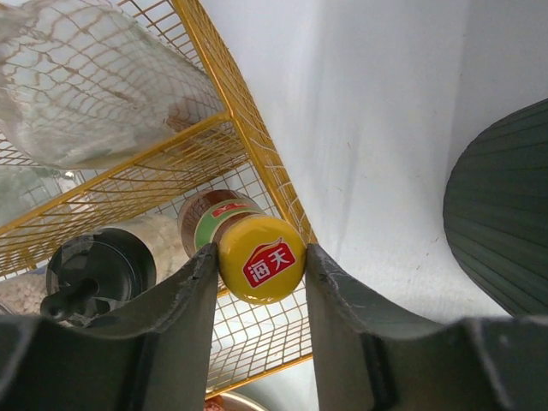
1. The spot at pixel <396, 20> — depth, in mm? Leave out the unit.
332
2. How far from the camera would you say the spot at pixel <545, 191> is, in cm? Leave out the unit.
18.4
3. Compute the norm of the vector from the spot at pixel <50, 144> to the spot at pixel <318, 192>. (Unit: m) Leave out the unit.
0.252
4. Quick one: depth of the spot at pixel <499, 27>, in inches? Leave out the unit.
12.8
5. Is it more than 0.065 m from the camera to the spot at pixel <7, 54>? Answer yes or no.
yes
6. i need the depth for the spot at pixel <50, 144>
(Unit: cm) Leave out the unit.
12.9
